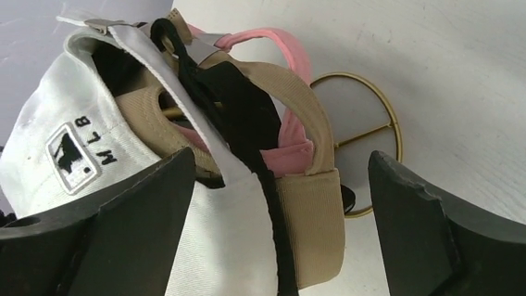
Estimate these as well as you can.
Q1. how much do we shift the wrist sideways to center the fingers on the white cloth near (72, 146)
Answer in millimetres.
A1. 94 millimetres to the left.

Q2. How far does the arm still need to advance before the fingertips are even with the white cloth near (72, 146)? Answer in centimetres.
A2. 0.9 centimetres.

